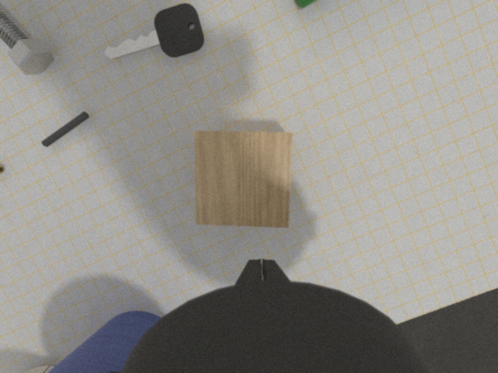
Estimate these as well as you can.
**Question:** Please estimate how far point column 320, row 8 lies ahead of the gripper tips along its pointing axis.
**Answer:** 5.3 centimeters

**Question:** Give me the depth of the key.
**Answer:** 17.6 centimeters

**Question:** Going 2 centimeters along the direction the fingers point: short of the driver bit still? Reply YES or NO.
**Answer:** YES

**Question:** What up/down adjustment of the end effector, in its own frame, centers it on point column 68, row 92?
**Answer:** up by 8.6 centimeters

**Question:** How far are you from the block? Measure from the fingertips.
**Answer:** 4.5 centimeters

